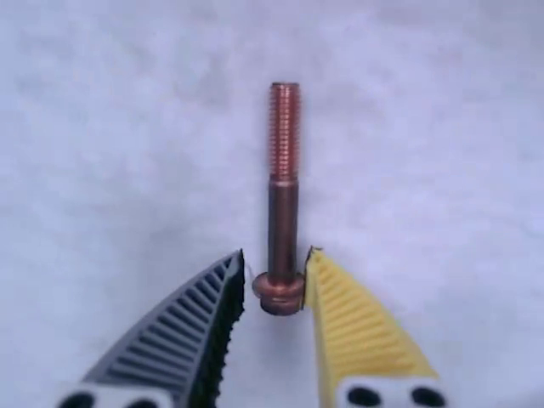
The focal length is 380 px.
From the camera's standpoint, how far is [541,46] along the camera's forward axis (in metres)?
0.105

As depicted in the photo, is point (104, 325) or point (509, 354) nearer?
point (509, 354)

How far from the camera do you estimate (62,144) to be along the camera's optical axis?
5.40 inches

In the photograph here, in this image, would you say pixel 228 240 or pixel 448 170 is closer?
pixel 448 170

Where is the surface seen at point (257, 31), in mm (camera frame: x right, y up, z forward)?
(-5, 51, 115)

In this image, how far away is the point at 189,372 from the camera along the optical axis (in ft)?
0.265

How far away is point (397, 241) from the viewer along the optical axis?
13.2 cm

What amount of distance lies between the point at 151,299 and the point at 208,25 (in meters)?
0.105

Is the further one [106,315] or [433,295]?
[106,315]

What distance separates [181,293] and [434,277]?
8.7 cm

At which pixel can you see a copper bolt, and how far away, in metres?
(282, 195), 0.120 metres

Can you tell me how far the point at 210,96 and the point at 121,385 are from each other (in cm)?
8.5

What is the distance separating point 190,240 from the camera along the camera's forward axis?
144mm

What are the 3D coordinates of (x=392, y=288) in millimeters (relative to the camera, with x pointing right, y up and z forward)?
(43, -30, 138)

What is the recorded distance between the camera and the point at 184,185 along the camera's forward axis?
0.136 meters

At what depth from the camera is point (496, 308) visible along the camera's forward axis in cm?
13.5

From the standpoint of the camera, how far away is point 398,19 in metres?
0.108

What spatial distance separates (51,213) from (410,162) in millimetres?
133
